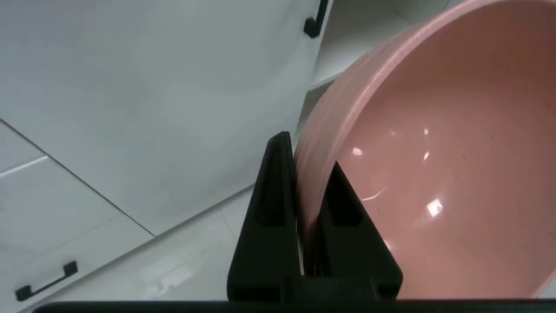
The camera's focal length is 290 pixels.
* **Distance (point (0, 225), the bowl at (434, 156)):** 463 mm.
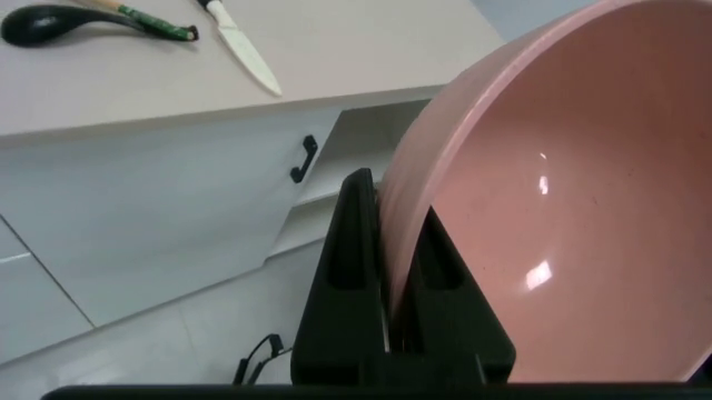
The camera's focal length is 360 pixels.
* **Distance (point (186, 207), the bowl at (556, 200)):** 478 mm.
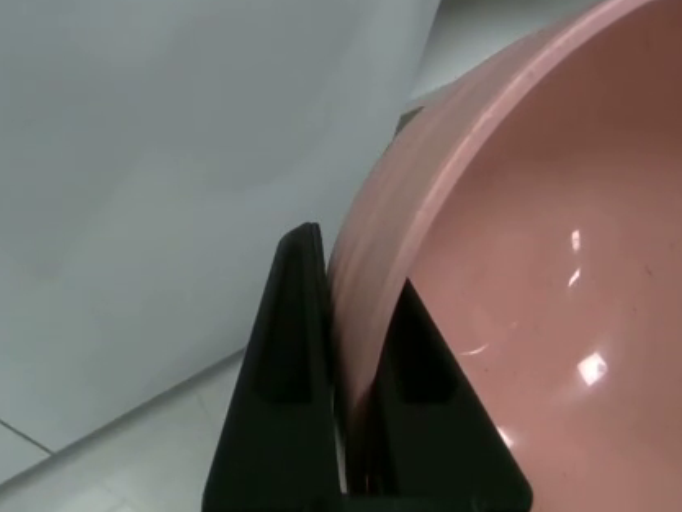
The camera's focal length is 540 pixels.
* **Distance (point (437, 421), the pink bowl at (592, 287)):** 115 mm.
